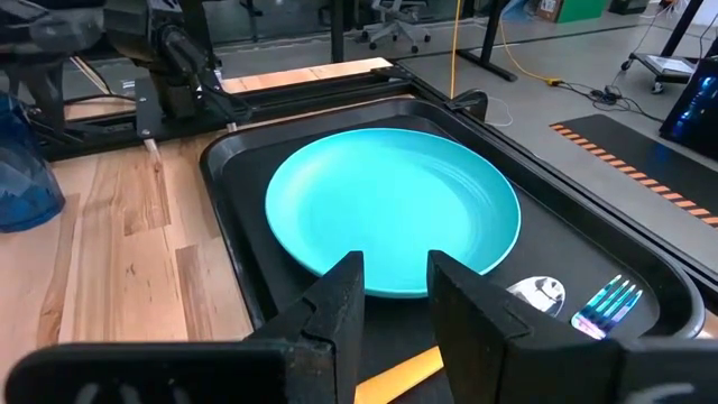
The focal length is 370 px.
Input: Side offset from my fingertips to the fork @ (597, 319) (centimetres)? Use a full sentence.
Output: The TCP must translate sideways to align with the fork @ (597, 319), by 18.1 centimetres right.
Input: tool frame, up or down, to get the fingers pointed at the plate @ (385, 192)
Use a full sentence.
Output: To aim directly at the plate @ (385, 192), the end effector must shift, in its own frame, down.
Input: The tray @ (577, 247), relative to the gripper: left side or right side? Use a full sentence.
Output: Horizontally, the tray @ (577, 247) is offset from the gripper to the right.
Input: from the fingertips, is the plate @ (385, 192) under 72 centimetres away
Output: Yes.
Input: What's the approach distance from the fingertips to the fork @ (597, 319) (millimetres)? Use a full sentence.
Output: The gripper's remaining advance to be level with the fork @ (597, 319) is 151 millimetres.
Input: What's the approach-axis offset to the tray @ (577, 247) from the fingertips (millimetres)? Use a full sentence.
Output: Counting only the direction the gripper points, the tray @ (577, 247) is ahead of the jaw tips by 236 millimetres.
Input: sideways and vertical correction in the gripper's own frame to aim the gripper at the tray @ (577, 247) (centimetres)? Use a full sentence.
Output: Aligning the claw with the tray @ (577, 247) in the gripper's frame takes 20.5 centimetres right and 11.7 centimetres down.
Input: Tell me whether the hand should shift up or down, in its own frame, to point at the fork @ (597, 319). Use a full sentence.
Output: For pointing at the fork @ (597, 319), the required vertical shift in the tool frame is down.
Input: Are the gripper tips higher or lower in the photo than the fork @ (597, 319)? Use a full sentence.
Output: The gripper tips are higher in the photo.
